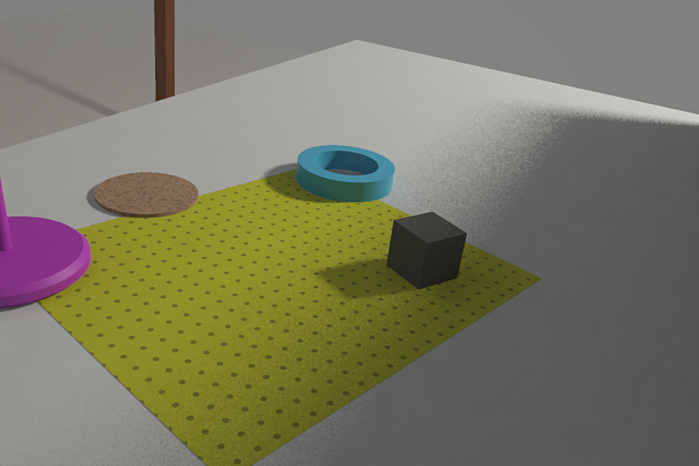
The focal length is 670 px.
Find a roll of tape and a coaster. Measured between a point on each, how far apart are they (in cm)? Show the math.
Roll of tape: at (344, 183), depth ≈ 73.8 cm
Coaster: at (145, 194), depth ≈ 69.7 cm
Offset in the image plane ≈ 20.6 cm
Depth offset = 73.8 − 69.7 = 4.1 cm
Straight-line distance = √(offset in the image plane² + depth offset²) = √(20.6² + 4.1²) = 21.0 cm
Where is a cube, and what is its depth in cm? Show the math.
Location: (426, 249)
Opposite edges: (390, 244), (462, 256)
Span in pixels = √((462 − 390)² + (256 − 244)²) = 73 px
Physical span ≈ 6.6 cm
Distance = focal length × physical span ÷ span in pixels = 670 × 6.6 ÷ 73 = 60.6 cm
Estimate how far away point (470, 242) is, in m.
0.70
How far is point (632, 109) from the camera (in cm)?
126.4
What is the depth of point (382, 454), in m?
0.42
